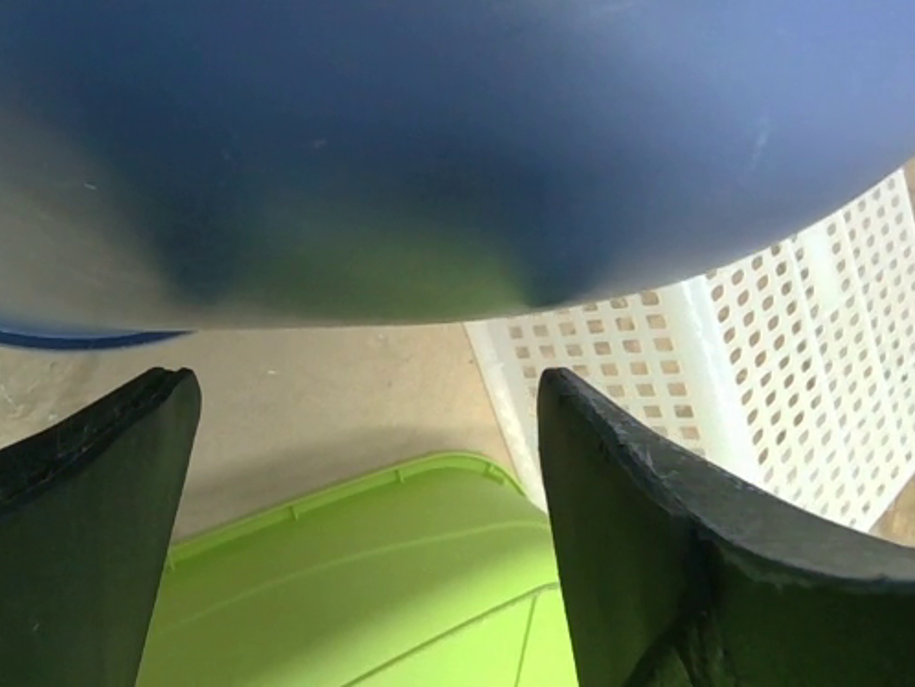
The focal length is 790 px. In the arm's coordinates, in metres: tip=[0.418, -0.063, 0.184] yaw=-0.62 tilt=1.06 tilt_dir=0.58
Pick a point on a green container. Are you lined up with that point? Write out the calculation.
Green container: pixel (384, 586)
Spot straight below the gripper: (127, 359)
Gap right in the picture ≈ 0.075 m
Gap up in the picture ≈ -0.076 m
Picture right, in the arm's axes = (cos(yaw), sin(yaw)) = (cos(-0.62), sin(-0.62)) = (0.814, -0.581)
Picture up, in the arm's axes = (-sin(yaw), cos(yaw)) = (0.581, 0.814)
Move = gap right × picture right + gap up × picture up = 0.075 × (0.814, -0.581) + (-0.076) × (0.581, 0.814) = (0.017, -0.105) m
New position = tip + move = (0.418, -0.063) + (0.017, -0.105) = (0.435, -0.168) m
Length of the move = √(0.017² + (-0.105)²) = 0.106 m
Lined up (within 0.02 m)? 0.106 ≥ 0.02, so no
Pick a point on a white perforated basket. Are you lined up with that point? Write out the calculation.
White perforated basket: pixel (774, 360)
Spot straight below the gripper: (127, 359)
Gap right in the picture ≈ 0.248 m
Gap up in the picture ≈ 0.000 m
Picture right, in the arm's axes = (cos(yaw), sin(yaw)) = (cos(-0.62), sin(-0.62)) = (0.814, -0.581)
Picture up, in the arm's axes = (-sin(yaw), cos(yaw)) = (0.581, 0.814)
Move = gap right × picture right + gap up × picture up = 0.248 × (0.814, -0.581) + 0.000 × (0.581, 0.814) = (0.202, -0.144) m
New position = tip + move = (0.418, -0.063) + (0.202, -0.144) = (0.620, -0.207) m
Length of the move = √(0.202² + (-0.144)²) = 0.248 m
Lined up (within 0.02 m)? 0.248 ≥ 0.02, so no
